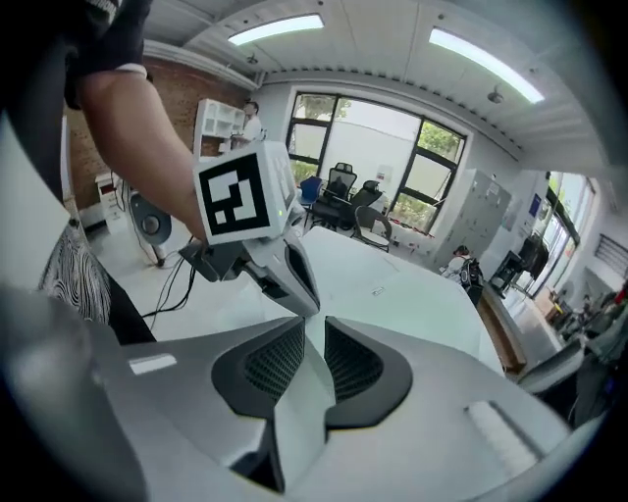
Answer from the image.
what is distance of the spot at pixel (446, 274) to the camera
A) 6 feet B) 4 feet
A) 6 feet

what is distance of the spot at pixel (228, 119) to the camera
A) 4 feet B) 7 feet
B) 7 feet

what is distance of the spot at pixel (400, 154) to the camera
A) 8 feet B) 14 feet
A) 8 feet

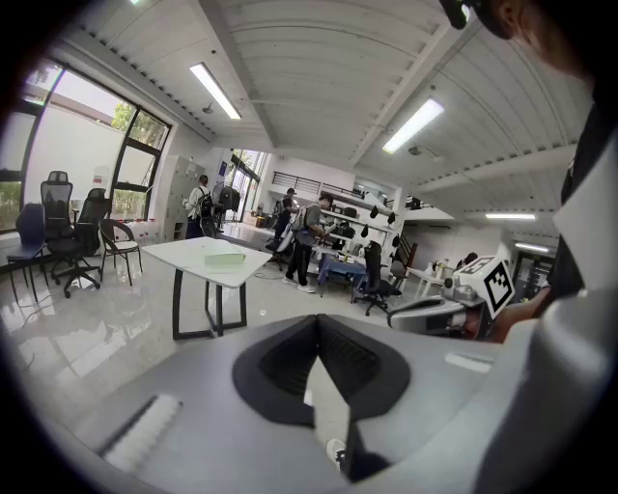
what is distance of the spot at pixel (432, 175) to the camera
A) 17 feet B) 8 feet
B) 8 feet

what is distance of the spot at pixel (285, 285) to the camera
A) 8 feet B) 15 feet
A) 8 feet

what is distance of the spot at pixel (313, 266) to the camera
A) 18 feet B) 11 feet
B) 11 feet

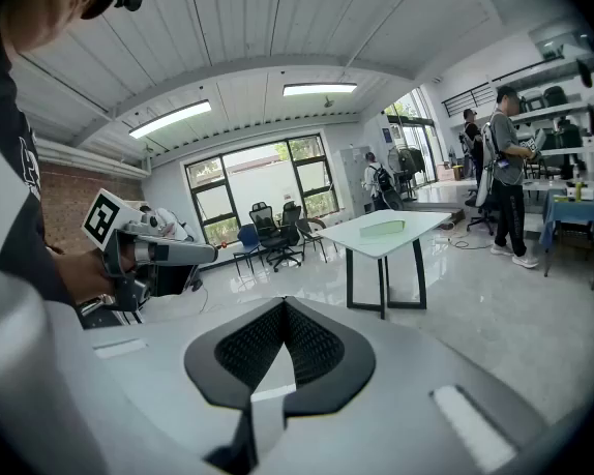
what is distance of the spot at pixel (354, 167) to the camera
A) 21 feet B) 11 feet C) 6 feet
B) 11 feet

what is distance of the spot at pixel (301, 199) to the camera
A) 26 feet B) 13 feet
B) 13 feet

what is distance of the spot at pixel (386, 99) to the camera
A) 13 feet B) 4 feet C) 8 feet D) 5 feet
C) 8 feet

